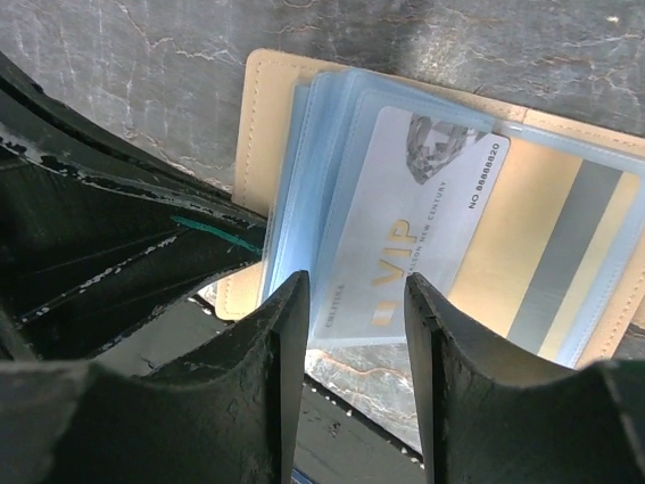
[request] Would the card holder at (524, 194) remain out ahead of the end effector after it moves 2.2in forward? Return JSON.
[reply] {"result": false}
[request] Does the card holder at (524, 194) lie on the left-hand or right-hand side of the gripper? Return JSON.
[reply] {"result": "right"}
